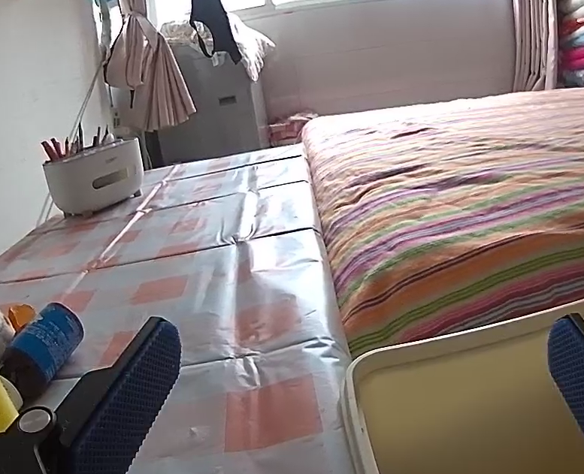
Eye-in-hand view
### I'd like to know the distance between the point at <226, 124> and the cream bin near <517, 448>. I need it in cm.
220.3 centimetres

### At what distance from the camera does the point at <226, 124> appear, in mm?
2288 millimetres

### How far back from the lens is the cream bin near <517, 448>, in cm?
26.1 centimetres

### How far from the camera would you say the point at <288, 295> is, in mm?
401 millimetres

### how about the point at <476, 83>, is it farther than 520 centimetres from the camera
Nope

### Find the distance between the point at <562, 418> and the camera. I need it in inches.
10.1 inches

